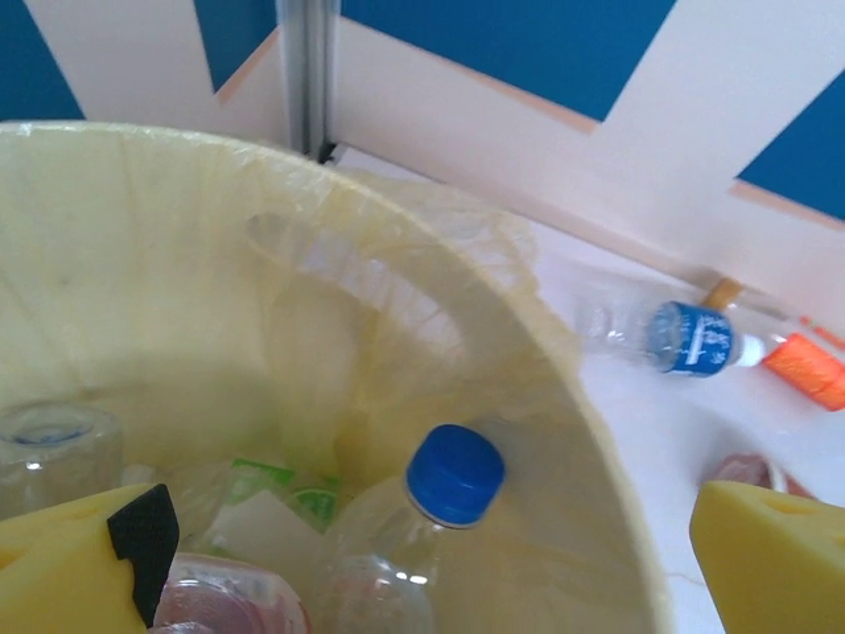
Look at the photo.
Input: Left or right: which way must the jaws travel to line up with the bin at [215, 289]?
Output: left
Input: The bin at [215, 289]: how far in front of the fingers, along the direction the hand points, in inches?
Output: about 5.3 inches
